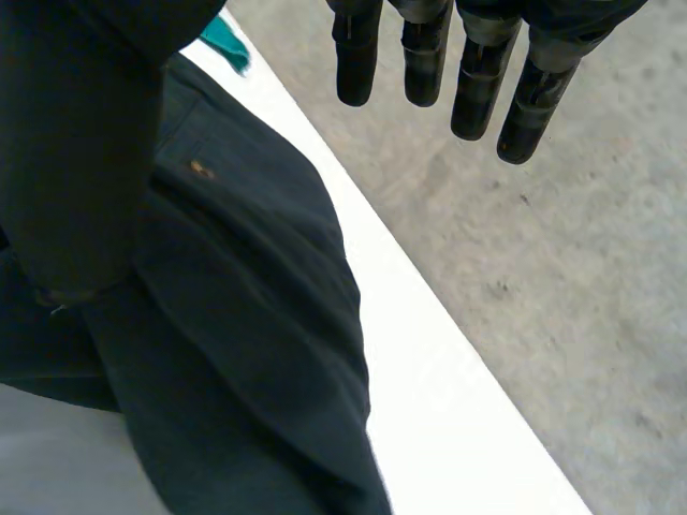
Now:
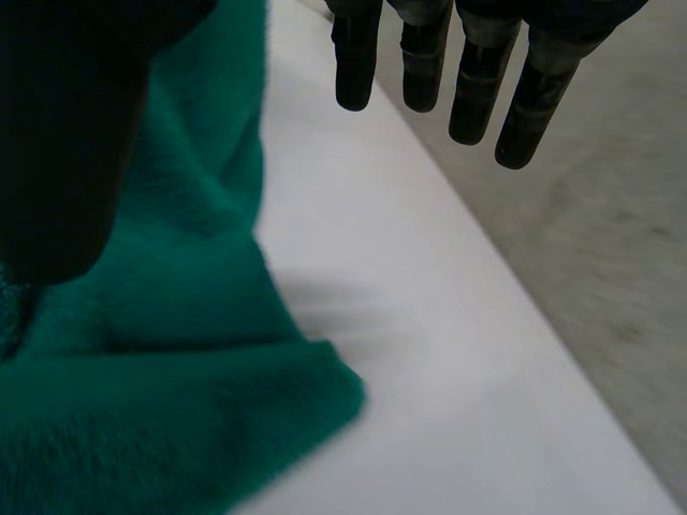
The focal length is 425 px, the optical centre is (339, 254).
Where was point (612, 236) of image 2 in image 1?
[484, 203]
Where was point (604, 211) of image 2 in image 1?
[477, 180]
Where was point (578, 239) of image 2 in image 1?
[455, 207]
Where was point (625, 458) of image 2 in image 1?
[500, 403]
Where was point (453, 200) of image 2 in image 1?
[341, 172]
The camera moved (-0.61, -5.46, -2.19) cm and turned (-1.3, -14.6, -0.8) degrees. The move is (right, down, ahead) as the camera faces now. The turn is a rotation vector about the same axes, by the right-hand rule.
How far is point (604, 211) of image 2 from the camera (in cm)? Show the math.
In image 1: (477, 180)
Lens distortion: small
Corrected for the turn = (477, 180) rotated by (1.3, 14.6, 0.8) degrees = (613, 163)
Parallax in y = 163 - 211 = -48 px
Pixels from centre = 163 - 254 = -91 px
Depth = (focal length · move down - pixels from centre · move ahead) / parallax = (425 · (-5.46) - (-91) · (-2.19)) / (-48) = (-2320.5 - 199.29) / (-48) = -2519.79 / (-48) = 52.5 cm
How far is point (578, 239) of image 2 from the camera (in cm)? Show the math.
In image 1: (455, 207)
Lens distortion: small
Corrected for the turn = (455, 207) rotated by (1.3, 14.6, 0.8) degrees = (584, 194)
Parallax in y = 194 - 239 = -45 px
Pixels from centre = 194 - 254 = -60 px
Depth = (focal length · move down - pixels from centre · move ahead) / parallax = (425 · (-5.46) - (-60) · (-2.19)) / (-45) = (-2320.5 - 131.4) / (-45) = -2451.9 / (-45) = 54.5 cm
